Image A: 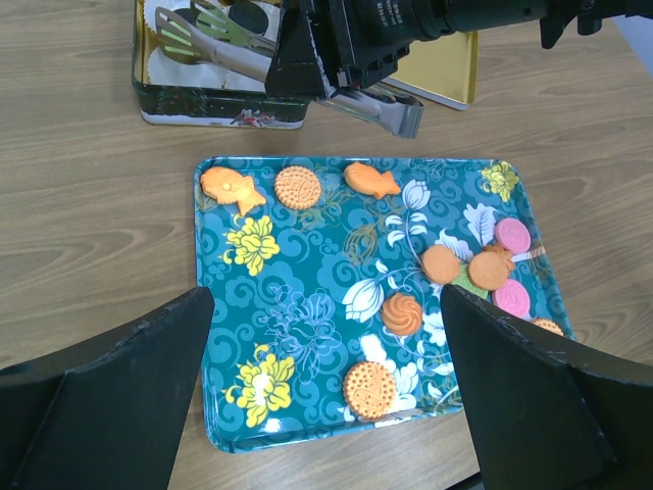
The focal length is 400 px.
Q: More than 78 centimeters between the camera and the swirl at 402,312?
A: no
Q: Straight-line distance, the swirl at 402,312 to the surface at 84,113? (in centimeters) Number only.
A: 36.3
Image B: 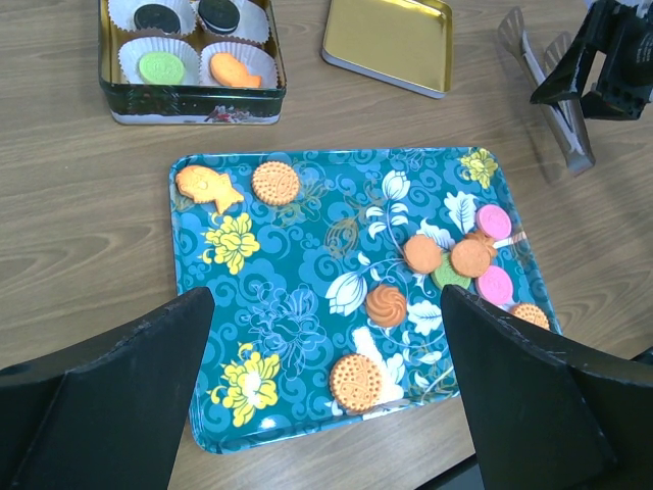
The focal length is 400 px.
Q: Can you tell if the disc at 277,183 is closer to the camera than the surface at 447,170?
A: yes
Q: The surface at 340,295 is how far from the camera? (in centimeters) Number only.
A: 38.9
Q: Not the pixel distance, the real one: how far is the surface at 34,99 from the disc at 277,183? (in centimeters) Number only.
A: 24.6
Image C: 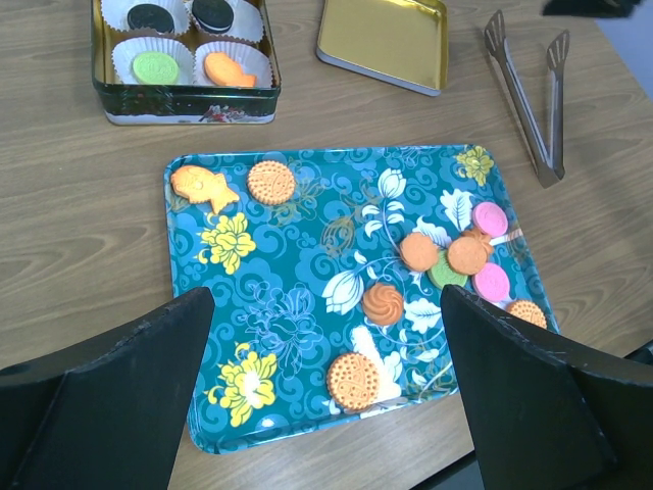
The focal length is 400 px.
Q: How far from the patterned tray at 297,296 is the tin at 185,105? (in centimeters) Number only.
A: 21.6
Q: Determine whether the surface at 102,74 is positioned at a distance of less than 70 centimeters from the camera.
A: yes
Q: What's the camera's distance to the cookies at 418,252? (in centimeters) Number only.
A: 41.1
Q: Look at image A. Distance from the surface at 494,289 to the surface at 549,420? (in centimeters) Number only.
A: 35.8
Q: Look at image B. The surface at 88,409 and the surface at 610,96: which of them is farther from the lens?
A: surface at 610,96
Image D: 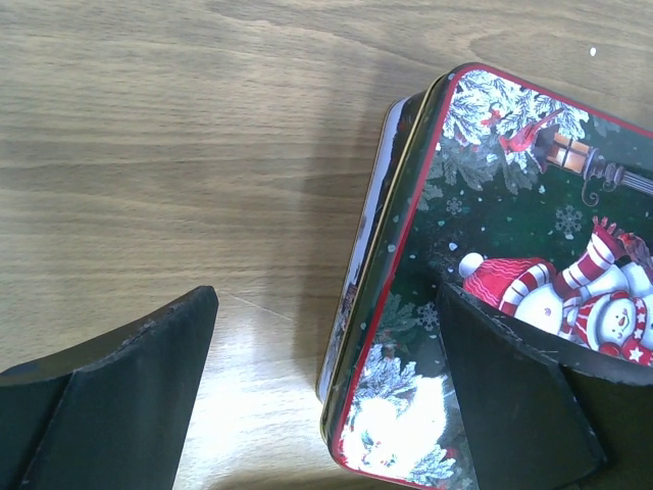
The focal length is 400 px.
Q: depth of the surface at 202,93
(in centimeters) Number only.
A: 17.1
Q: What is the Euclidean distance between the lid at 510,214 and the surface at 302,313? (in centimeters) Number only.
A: 10.6
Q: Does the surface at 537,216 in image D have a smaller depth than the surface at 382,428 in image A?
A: yes
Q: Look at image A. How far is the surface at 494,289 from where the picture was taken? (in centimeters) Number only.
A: 41.1
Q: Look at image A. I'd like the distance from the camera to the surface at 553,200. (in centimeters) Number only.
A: 50.7
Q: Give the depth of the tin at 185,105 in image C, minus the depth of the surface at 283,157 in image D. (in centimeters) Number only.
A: 20.2
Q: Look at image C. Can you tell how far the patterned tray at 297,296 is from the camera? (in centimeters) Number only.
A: 37.7
